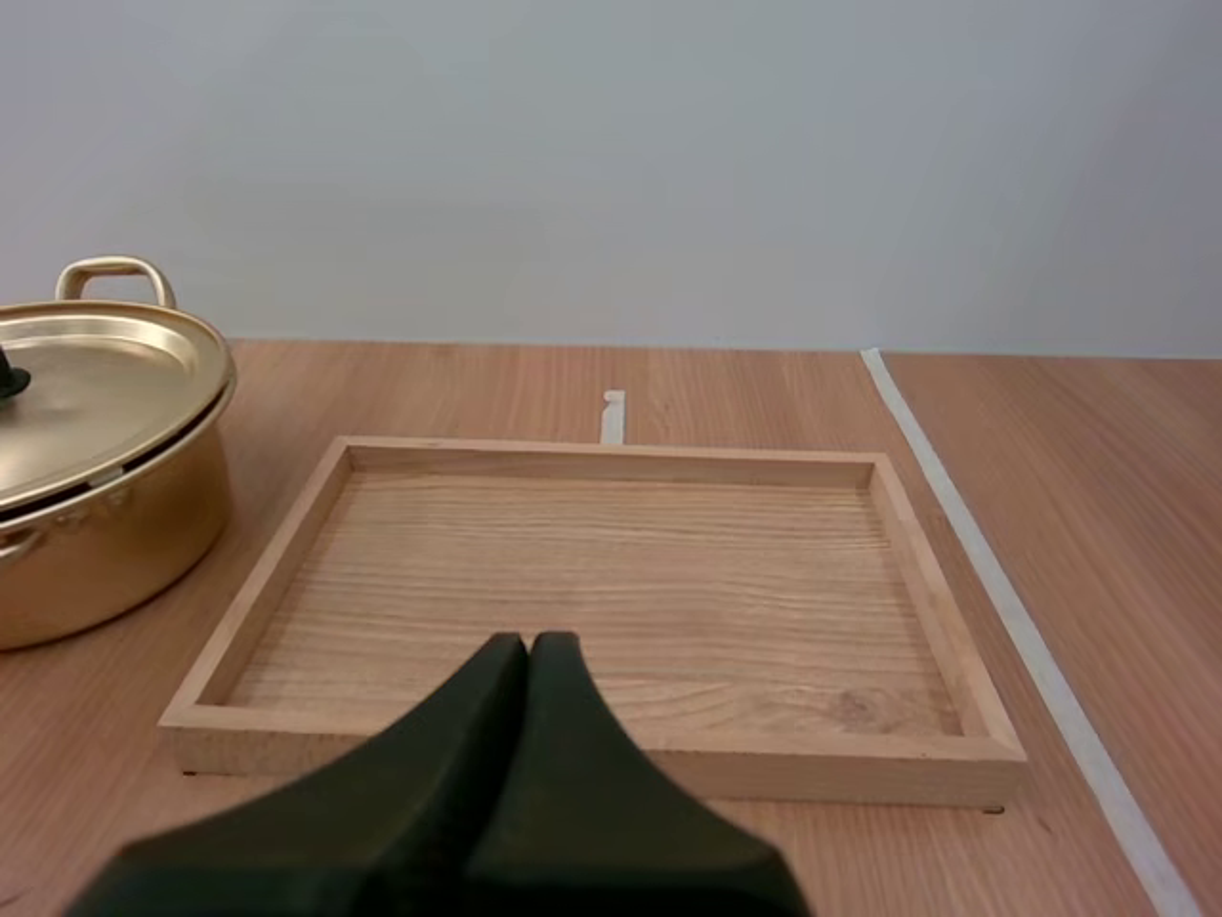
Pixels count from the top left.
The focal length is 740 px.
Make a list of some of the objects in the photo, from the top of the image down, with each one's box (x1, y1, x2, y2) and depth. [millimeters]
1. gold metal pot: [0, 256, 237, 650]; 244 mm
2. wooden tray: [160, 437, 1025, 808]; 277 mm

